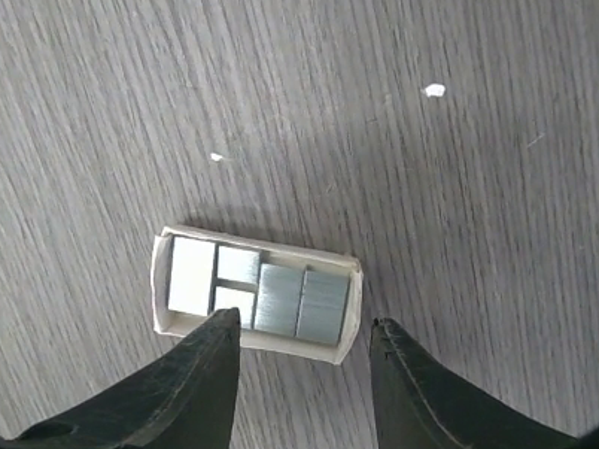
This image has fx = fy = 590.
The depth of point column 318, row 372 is 18.0 centimeters.
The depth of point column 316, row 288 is 16.4 centimeters.
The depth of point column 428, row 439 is 7.2 centimeters.
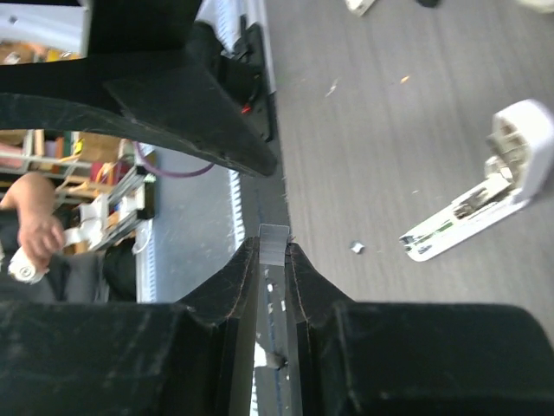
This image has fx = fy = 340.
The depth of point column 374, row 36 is 36.3 centimeters.
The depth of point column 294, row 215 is 43.9 centimeters.
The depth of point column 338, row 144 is 39.1 centimeters.
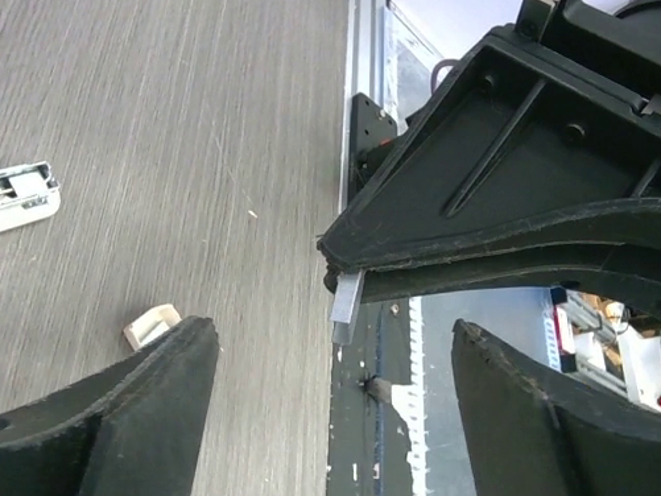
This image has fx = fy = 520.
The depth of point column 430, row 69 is 73.4 centimeters.
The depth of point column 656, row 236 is 13.8 centimeters.
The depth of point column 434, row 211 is 14.5 centimeters.
